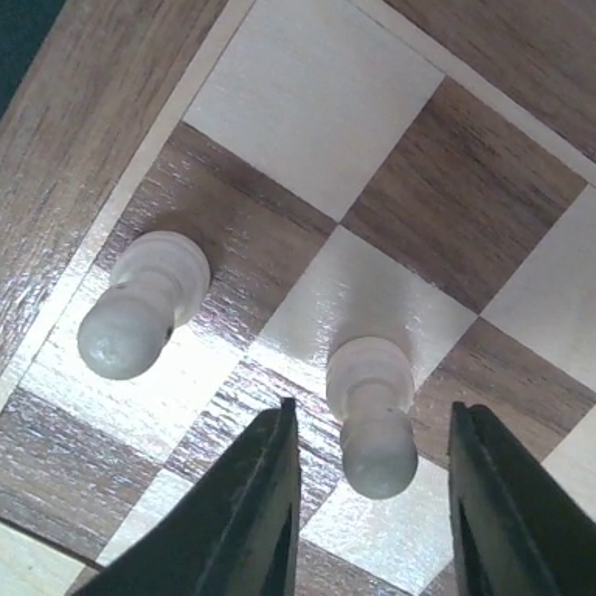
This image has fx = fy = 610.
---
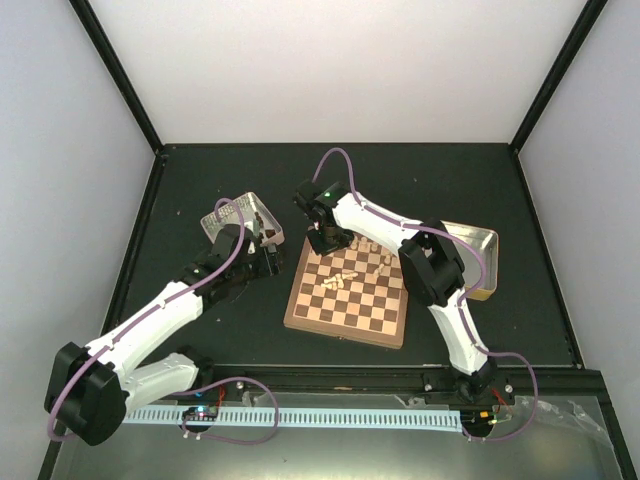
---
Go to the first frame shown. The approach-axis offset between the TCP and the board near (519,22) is 2.7 centimetres.
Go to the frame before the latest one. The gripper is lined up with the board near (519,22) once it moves 2.2 centimetres to the right and 5.9 centimetres up.
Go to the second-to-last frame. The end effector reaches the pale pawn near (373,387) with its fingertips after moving 0.0 centimetres to the left, 0.4 centimetres up and 0.7 centimetres forward.
